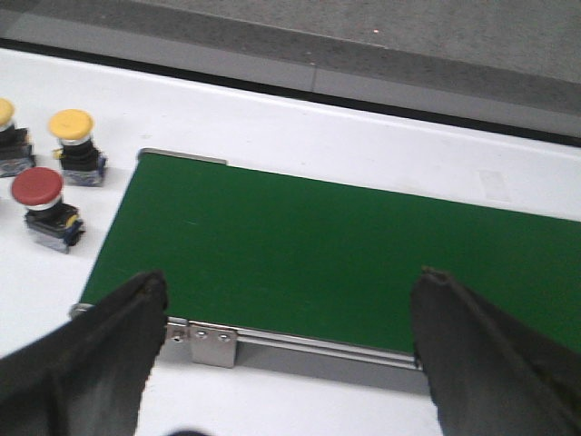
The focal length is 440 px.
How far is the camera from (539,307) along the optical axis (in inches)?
13.82

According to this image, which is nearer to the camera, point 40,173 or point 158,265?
point 158,265

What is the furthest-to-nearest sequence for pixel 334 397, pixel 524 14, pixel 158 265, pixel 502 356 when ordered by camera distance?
pixel 524 14, pixel 334 397, pixel 158 265, pixel 502 356

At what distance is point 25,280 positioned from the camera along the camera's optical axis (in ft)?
1.239

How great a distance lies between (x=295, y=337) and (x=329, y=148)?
278 mm

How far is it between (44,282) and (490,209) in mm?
398

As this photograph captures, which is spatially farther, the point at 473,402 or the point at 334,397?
the point at 334,397

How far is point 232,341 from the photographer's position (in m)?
0.313

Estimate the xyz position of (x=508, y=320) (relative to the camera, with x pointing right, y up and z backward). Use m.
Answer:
(0.044, -0.024, -0.090)

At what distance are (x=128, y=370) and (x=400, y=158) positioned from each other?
1.587 ft

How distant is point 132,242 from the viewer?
1.111 ft

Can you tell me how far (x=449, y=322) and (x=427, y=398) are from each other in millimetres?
302

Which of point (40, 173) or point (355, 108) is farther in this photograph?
point (355, 108)

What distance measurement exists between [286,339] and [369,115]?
36.2 cm

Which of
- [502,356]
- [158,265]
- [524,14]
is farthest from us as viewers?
[524,14]

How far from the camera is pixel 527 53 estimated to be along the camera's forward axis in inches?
21.78

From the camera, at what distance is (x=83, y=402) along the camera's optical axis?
7.8cm

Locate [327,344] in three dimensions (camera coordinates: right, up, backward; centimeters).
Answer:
(2.5, -10.2, -31.1)

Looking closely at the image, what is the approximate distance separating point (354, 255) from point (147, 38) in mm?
378

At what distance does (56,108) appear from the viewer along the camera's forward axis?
513 mm

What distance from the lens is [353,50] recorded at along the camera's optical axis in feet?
1.715

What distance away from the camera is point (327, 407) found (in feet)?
1.145

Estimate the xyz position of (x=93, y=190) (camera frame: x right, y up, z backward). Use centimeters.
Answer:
(-19.8, 0.8, -44.7)
